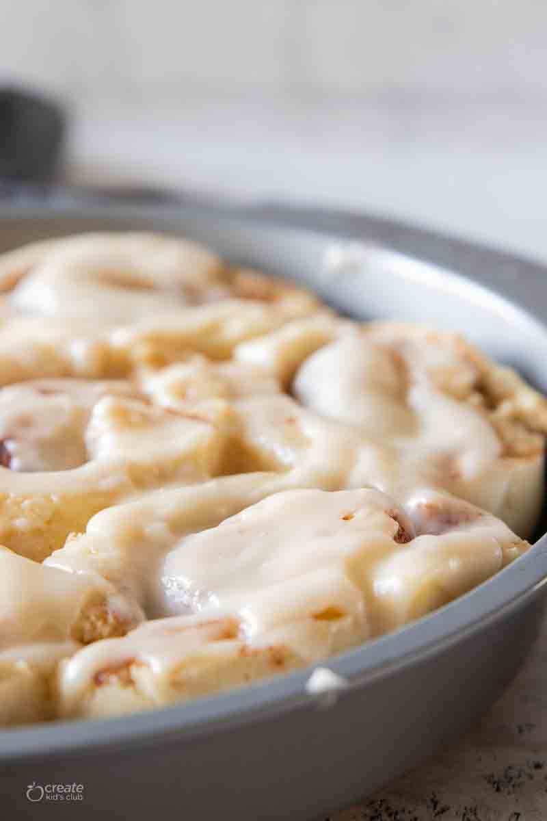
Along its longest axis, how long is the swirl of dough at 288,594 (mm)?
85mm
